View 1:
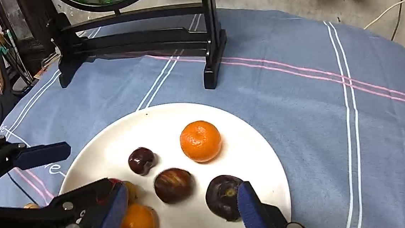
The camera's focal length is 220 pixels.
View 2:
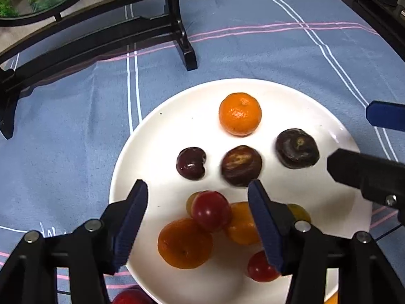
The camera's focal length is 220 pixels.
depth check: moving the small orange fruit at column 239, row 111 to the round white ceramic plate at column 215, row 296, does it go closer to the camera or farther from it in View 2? closer
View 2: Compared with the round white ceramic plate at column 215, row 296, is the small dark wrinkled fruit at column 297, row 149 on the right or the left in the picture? right
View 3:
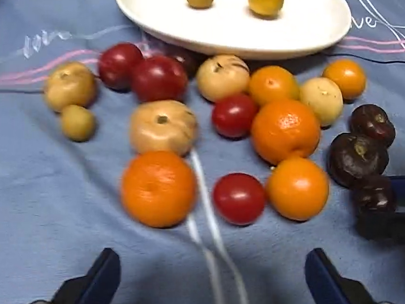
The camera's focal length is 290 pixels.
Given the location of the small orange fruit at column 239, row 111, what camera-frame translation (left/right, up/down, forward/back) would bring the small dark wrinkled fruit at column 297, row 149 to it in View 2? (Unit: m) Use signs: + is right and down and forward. -0.057, -0.038, 0.014
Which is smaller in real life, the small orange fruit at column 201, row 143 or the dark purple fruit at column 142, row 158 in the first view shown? dark purple fruit
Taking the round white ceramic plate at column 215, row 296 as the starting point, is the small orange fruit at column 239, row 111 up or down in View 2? up
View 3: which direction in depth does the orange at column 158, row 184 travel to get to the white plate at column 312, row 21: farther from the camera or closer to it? farther
